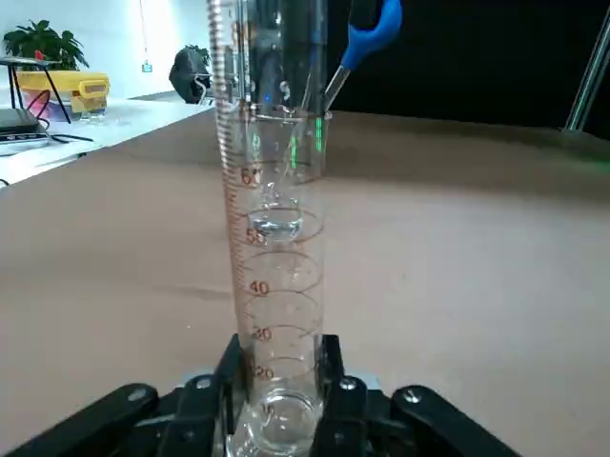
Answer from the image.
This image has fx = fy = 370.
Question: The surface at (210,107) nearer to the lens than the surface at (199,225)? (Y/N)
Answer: N

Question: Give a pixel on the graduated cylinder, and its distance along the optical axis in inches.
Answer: (278,237), 4.4 inches

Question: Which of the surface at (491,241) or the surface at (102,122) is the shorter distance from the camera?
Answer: the surface at (491,241)

